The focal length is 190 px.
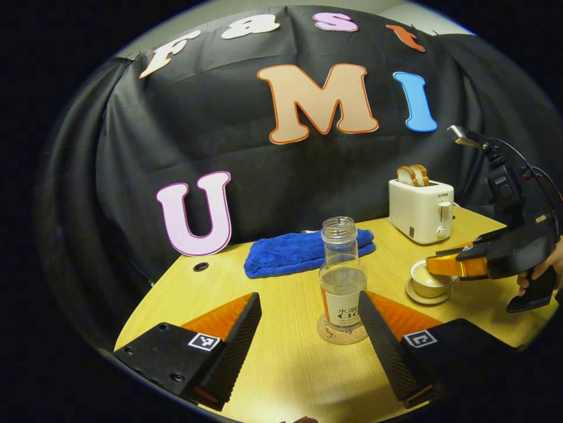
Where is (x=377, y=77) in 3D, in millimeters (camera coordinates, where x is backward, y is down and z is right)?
(-422, -531, 302)

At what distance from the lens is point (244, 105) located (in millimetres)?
479

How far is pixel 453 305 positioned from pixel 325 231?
0.271m

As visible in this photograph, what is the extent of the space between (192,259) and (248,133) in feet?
1.585

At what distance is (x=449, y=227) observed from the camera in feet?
1.081

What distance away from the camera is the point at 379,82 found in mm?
429

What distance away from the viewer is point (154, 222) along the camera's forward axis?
1.920 feet

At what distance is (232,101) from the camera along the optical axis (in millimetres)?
476

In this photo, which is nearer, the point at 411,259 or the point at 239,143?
the point at 411,259

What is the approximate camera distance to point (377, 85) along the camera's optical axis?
433 millimetres

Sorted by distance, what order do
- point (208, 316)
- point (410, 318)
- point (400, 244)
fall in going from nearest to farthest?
point (410, 318) < point (208, 316) < point (400, 244)

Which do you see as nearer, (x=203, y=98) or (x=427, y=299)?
(x=427, y=299)

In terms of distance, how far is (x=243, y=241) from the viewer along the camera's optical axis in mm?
623

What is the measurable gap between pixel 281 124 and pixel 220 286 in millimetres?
498

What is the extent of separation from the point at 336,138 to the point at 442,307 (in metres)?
0.544

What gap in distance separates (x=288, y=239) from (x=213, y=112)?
0.506 meters

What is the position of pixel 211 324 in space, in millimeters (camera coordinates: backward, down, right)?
(-90, 77, -46)

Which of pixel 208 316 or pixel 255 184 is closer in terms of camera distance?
pixel 208 316

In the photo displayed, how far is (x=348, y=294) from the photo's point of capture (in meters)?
0.164

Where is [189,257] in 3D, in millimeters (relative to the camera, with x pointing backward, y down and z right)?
(-581, 174, -327)

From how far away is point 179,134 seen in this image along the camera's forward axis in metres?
0.513

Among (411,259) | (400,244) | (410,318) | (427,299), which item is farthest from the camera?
(400,244)

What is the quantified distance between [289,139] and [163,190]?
0.464 m
